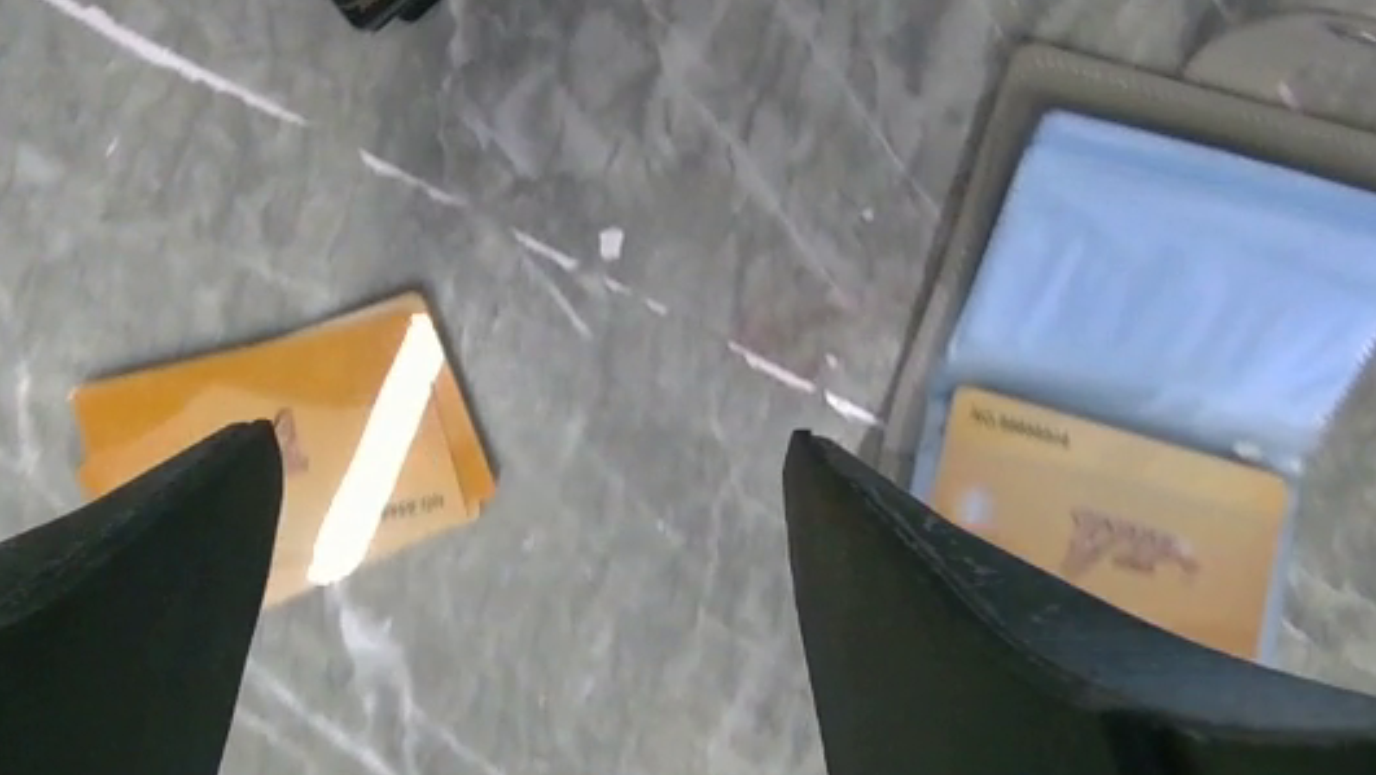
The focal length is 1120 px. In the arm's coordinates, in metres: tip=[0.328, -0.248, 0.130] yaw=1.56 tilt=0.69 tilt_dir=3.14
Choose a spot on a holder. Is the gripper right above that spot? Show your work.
Holder: pixel (1177, 250)
Where the gripper would land: (554, 296)
Gap right in the image ≈ 0.139 m
Gap up in the image ≈ 0.015 m
Image right, in the arm's axes = (cos(yaw), sin(yaw)) = (cos(1.56), sin(1.56)) = (0.011, 1.000)
Image up, in the arm's axes = (-sin(yaw), cos(yaw)) = (-1.000, 0.011)
Move = gap right × image right + gap up × image up = 0.139 × (0.011, 1.000) + 0.015 × (-1.000, 0.011) = (-0.013, 0.139) m
Target = tip + move = (0.328, -0.248) + (-0.013, 0.139) = (0.315, -0.109) m
Length of the move = √((-0.013)² + 0.139²) = 0.140 m
Lined up (within 0.02 m)? 0.140 ≥ 0.02, so no
